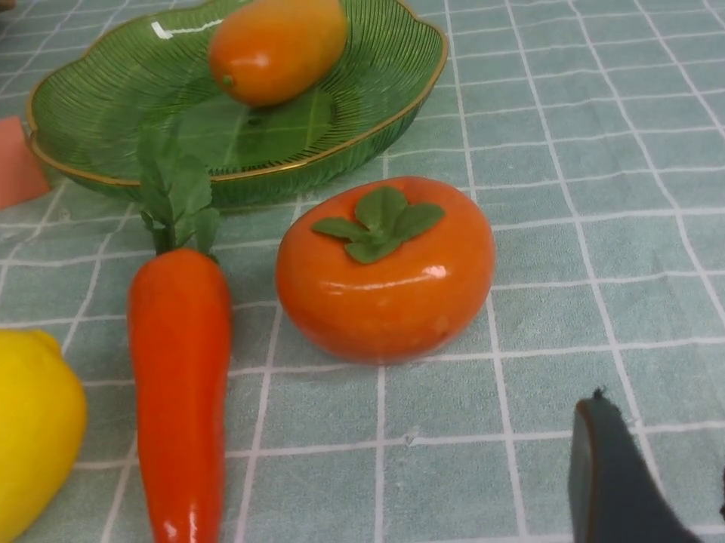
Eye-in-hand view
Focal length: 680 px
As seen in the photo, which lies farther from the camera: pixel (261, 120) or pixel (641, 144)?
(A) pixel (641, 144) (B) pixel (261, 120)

B

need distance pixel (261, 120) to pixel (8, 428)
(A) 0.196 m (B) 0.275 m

B

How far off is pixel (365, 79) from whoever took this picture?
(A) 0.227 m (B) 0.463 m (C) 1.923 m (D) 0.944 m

B

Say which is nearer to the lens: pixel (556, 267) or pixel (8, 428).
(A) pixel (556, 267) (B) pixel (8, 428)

B

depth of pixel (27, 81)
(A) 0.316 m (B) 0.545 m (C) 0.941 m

B

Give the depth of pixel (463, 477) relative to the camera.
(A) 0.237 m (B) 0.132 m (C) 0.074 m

A

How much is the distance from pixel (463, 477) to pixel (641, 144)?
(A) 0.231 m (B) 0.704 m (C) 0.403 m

A

